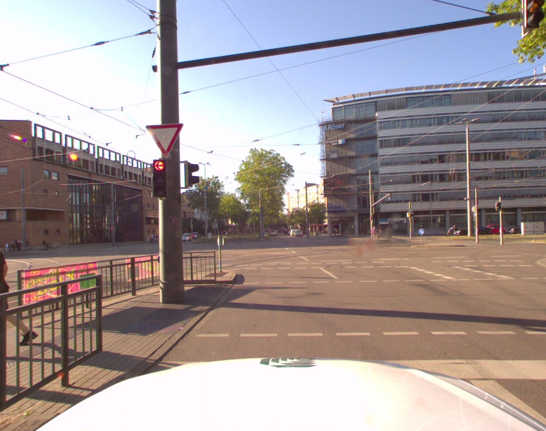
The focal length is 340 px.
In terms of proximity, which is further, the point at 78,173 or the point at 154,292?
the point at 78,173

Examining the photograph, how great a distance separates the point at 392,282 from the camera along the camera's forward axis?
31.9ft

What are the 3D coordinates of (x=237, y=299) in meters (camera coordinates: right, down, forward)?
(-0.80, 1.91, 7.76)

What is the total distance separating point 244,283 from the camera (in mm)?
9983

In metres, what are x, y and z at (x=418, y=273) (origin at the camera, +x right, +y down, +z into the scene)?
(5.01, 1.97, 11.40)

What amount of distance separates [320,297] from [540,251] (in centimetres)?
1792

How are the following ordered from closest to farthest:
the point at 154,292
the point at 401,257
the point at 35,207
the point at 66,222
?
the point at 154,292 < the point at 401,257 < the point at 35,207 < the point at 66,222

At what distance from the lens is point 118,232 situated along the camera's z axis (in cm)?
7132

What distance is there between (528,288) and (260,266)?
976 cm

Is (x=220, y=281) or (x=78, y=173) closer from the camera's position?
(x=220, y=281)

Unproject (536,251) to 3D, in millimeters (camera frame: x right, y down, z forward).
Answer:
(15039, 2047, 18747)

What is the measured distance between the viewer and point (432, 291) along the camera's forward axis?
8162 mm

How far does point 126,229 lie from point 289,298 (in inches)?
2864

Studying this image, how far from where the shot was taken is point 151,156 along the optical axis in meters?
7.59

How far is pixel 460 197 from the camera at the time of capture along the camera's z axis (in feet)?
187

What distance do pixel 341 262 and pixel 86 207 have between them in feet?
205

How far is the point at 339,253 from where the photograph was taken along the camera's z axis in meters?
21.6

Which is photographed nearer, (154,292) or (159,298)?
(159,298)

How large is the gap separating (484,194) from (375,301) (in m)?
60.5

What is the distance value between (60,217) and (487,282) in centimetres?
6774

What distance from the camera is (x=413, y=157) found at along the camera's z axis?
58756 mm

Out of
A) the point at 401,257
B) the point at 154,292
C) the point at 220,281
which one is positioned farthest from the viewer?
the point at 401,257

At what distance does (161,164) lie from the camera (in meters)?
7.56
